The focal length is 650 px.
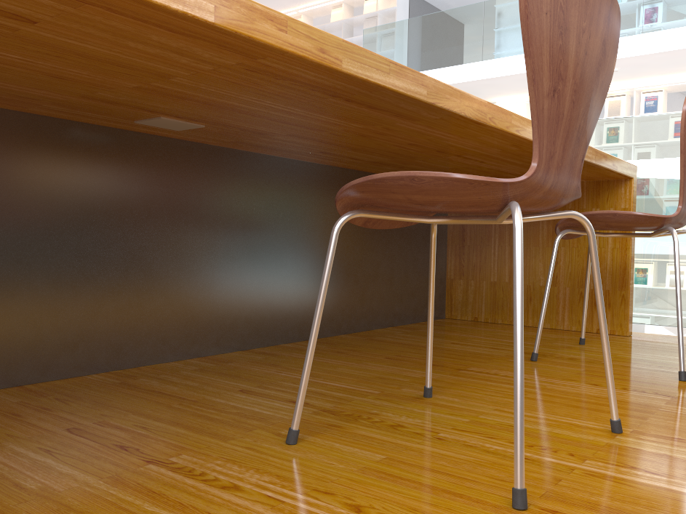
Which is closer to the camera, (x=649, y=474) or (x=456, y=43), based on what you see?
(x=649, y=474)

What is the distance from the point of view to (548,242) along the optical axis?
245 centimetres

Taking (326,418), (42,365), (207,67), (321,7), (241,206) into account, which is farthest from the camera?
(321,7)

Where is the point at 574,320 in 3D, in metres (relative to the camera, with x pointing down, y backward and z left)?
(0.23, -2.39, -0.86)

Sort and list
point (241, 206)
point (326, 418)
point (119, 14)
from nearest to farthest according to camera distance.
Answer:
point (119, 14), point (326, 418), point (241, 206)

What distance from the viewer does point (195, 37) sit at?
0.80 metres

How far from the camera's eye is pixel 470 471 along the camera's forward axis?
875 mm

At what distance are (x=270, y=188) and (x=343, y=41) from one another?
0.95 m

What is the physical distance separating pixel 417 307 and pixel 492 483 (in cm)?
171

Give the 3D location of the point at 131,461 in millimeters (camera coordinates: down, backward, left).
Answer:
(280, -882, 290)

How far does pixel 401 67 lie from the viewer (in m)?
1.07

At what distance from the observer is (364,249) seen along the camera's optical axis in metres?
2.25

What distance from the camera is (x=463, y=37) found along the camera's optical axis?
8.09 meters

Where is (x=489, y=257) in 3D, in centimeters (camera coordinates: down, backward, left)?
(0, -260, -59)

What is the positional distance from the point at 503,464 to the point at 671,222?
1028mm

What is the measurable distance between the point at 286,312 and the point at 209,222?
0.40 meters

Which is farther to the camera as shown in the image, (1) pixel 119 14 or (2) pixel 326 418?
(2) pixel 326 418

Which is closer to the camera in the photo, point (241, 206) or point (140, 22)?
point (140, 22)

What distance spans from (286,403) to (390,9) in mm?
9752

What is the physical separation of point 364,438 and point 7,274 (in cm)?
79

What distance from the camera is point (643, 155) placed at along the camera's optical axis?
2.37 meters

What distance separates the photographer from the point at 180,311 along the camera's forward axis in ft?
5.34

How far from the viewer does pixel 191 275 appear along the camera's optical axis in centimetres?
165
